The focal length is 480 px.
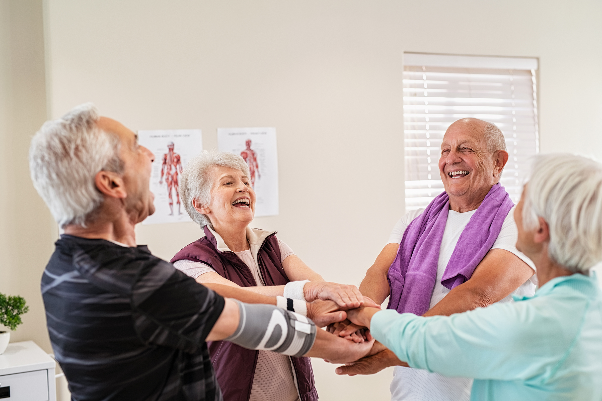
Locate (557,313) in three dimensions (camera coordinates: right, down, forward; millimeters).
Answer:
(537, 236, 1001)

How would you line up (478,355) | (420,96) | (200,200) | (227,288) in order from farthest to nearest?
(420,96) > (200,200) > (227,288) > (478,355)

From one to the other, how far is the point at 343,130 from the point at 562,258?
2299 mm

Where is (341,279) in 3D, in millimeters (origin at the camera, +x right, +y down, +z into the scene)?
(276, 534, 3236)

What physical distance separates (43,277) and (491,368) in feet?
3.26

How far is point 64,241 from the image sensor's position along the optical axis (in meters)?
1.05

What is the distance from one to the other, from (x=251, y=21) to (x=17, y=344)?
242 centimetres

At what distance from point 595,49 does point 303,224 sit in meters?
2.71

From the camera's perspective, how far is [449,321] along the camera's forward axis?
108cm

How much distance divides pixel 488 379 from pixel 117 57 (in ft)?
8.65

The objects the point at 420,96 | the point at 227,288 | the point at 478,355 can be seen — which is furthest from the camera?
the point at 420,96

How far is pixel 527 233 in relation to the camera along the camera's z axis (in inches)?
44.1

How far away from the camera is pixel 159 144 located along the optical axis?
9.60ft

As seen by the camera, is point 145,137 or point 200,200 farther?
point 145,137

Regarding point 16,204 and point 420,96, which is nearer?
point 16,204

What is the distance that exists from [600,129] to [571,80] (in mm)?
464

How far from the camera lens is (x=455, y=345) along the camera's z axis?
41.2 inches

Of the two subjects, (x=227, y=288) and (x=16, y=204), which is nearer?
(x=227, y=288)

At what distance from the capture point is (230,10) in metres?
3.04

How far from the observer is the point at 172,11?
9.65ft

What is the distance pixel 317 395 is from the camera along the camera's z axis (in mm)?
1890

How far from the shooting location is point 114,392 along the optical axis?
3.31ft

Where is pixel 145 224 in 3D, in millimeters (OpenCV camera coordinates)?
(-941, 143, 2893)
